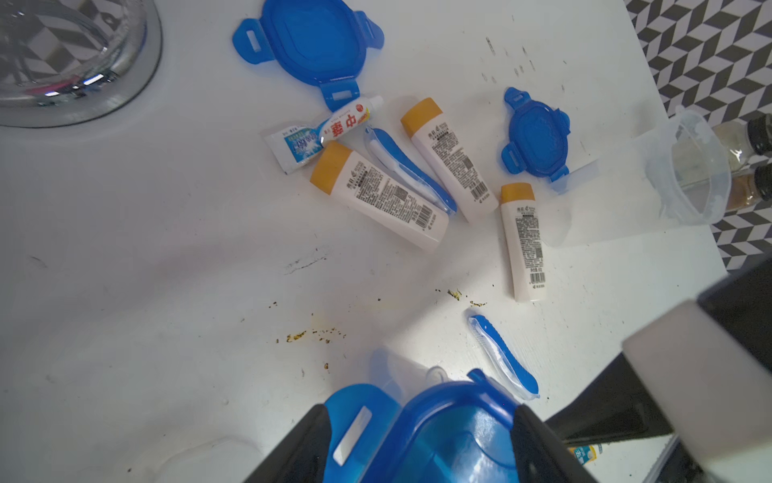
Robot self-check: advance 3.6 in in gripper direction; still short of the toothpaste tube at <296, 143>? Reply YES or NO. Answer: YES.
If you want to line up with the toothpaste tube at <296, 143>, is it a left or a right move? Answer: Left.
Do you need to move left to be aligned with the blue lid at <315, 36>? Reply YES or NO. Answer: YES.
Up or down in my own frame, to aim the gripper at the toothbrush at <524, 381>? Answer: Down.
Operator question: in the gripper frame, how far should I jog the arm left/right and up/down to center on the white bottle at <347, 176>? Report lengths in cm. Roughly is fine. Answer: Left by 5 cm; up by 4 cm.
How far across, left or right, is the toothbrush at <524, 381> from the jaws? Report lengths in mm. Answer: Right by 117 mm.
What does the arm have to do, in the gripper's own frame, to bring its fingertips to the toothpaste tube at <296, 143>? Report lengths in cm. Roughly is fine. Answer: Left by 9 cm; up by 7 cm; forward by 18 cm.
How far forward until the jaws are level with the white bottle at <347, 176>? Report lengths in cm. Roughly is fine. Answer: Around 16 cm.
